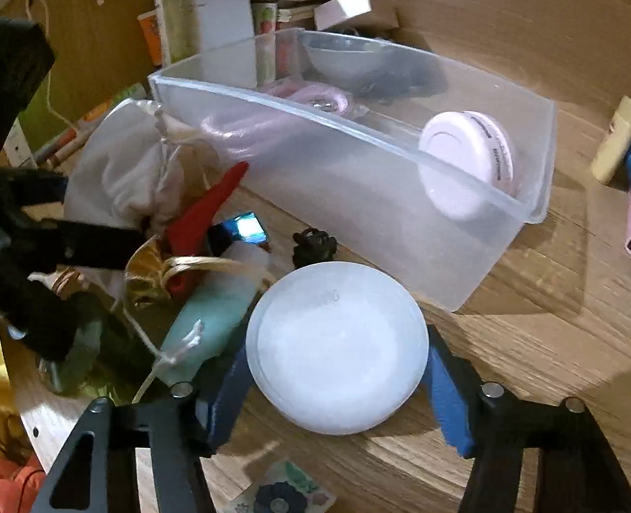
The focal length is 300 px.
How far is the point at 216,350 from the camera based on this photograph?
107 mm

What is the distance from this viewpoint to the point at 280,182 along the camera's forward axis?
0.16 meters

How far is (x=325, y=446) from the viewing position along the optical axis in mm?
100

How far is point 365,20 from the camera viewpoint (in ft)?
0.80

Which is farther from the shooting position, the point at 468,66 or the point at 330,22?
the point at 330,22

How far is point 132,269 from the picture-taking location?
107 millimetres

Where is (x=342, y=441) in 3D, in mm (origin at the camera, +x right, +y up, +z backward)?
(9, -72, -100)

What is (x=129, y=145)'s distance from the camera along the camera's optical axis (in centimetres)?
11.6

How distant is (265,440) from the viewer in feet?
0.33

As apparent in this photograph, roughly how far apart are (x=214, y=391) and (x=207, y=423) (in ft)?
0.04

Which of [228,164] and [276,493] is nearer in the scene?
[276,493]

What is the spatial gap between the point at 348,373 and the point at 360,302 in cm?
2.7

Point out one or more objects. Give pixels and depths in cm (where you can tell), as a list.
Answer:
- white round container (336,346): 9.5 cm
- red pouch (205,211): 11.2 cm
- teal bottle (210,317): 11.0 cm
- pink round case (466,167)
- small green sticker card (280,506): 7.5 cm
- bin (486,245): 9.3 cm

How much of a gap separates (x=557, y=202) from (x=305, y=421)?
24.1cm

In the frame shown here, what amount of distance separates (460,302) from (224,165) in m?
0.17

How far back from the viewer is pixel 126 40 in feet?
0.98

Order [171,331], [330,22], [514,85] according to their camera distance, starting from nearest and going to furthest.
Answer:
[171,331] < [514,85] < [330,22]

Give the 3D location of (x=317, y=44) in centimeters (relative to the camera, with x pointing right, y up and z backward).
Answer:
(-0.2, 20.4, -23.7)
